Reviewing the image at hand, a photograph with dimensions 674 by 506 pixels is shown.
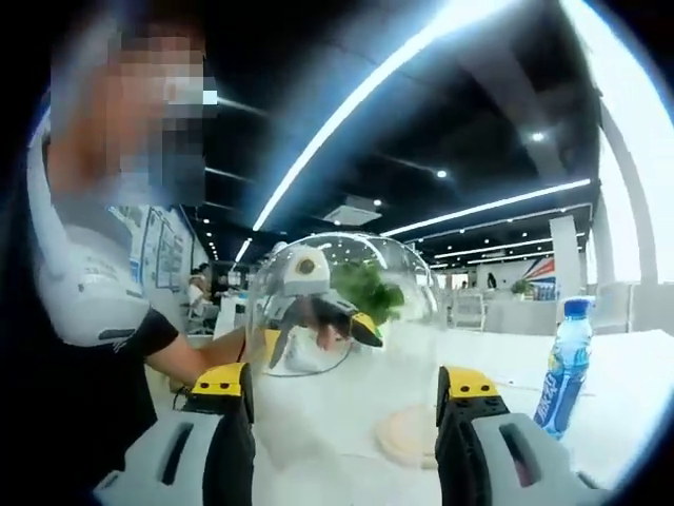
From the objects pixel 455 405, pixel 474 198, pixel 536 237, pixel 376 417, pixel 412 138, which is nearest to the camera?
pixel 455 405

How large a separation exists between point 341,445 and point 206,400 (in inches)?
10.72

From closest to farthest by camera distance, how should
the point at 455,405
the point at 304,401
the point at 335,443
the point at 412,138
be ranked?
the point at 455,405
the point at 335,443
the point at 304,401
the point at 412,138

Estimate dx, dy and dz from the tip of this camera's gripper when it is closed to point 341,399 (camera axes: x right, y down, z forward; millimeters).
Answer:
(-19, 226, 261)

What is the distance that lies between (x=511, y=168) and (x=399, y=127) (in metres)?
1.875

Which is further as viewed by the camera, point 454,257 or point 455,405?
point 454,257

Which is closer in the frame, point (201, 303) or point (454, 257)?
point (201, 303)

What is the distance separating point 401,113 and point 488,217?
3.116 metres

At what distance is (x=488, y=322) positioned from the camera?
1033 mm

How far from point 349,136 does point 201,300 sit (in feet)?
11.080

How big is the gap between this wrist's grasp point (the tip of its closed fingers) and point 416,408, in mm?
301

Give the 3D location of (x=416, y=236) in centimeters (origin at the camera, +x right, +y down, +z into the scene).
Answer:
(172.1, -56.2, 520.0)

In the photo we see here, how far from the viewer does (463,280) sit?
4.686 meters

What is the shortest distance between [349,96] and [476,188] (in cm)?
267.6

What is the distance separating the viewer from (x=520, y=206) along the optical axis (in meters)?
3.301

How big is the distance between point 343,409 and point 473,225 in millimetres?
5015

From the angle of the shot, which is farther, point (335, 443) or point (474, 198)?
point (474, 198)

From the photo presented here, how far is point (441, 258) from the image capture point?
505.6cm

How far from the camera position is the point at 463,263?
4.812 metres

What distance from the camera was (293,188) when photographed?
3.793 metres

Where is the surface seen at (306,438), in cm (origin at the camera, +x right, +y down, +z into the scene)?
(-5.6, 26.0, 24.5)

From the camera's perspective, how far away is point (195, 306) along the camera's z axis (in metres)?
3.055

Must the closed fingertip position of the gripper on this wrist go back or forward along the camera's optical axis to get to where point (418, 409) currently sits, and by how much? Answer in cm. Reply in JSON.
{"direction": "forward", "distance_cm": 18.3}

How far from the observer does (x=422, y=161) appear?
2853 mm

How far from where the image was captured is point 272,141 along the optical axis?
8.460ft

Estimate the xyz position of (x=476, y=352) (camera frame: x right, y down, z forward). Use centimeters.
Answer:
(47.0, 33.3, 65.0)

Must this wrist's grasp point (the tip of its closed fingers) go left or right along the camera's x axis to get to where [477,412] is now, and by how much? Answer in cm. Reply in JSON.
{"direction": "right", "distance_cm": 3.7}
